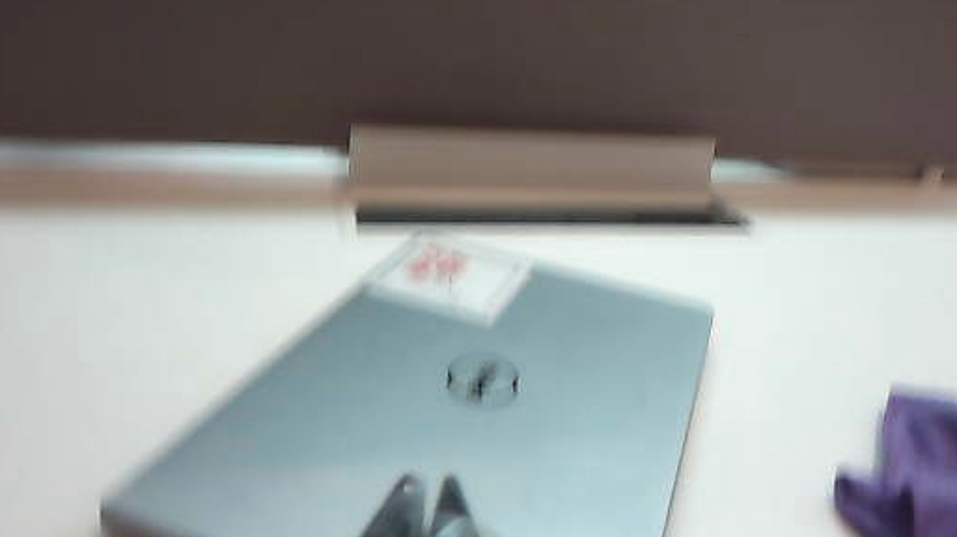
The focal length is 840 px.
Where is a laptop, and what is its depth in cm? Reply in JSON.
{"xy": [536, 383], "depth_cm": 48.5}
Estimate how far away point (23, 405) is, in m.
0.45
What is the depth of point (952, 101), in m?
1.01
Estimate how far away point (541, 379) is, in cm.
49.0
